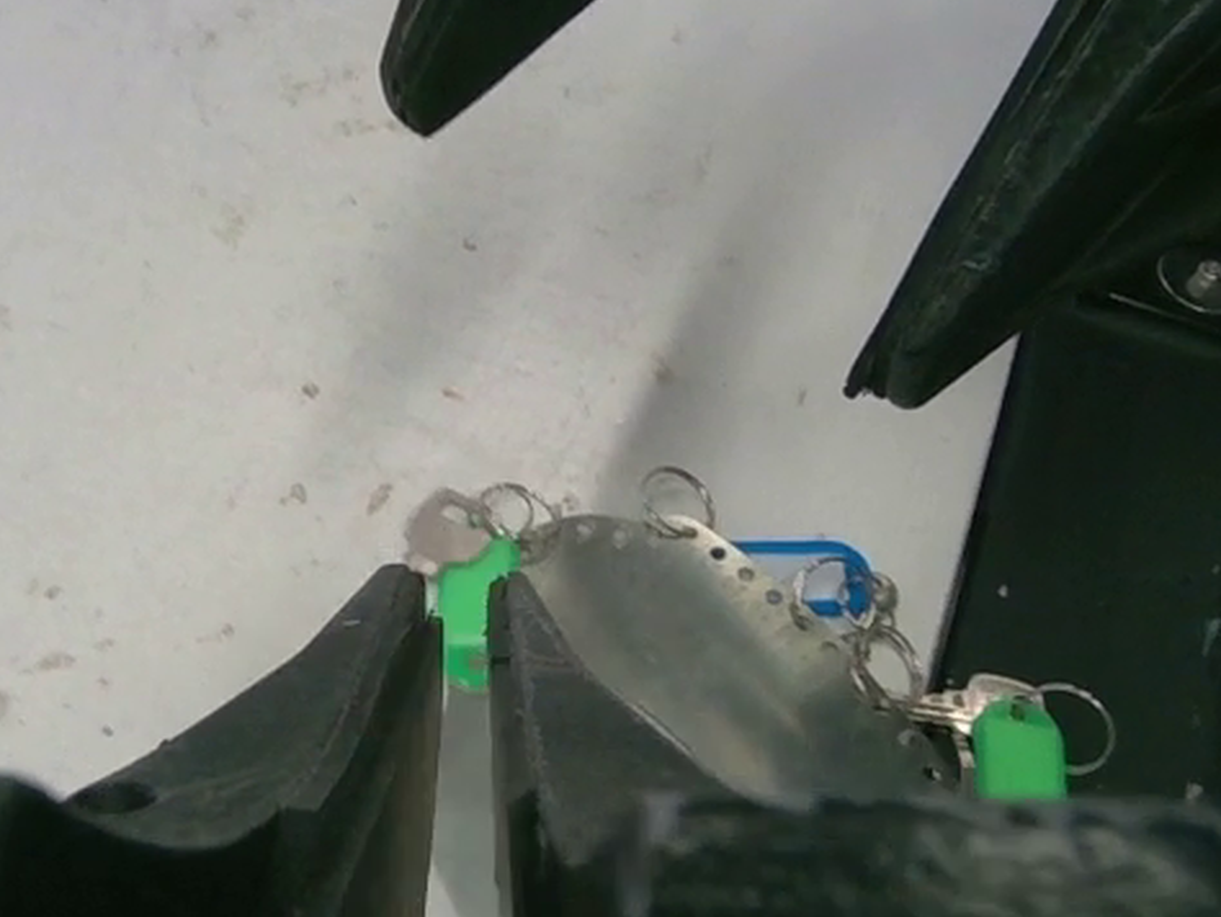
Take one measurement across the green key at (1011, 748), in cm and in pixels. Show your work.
Real size ≈ 2.2 cm
Edges: (975, 750), (1062, 747)
Apparent size = √((1062 - 975)² + (750 - 747)²) = 87 px
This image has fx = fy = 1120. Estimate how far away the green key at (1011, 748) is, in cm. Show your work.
Distance = focal length · real size / apparent size = 1120 · 2.2 / 87 = 28.3 cm
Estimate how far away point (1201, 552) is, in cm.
31.3
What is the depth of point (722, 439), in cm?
33.4
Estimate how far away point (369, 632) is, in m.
0.12
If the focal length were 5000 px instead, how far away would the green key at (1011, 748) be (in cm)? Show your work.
Distance = focal length · real size / apparent size = 5000 · 2.2 / 87 = 126.4 cm
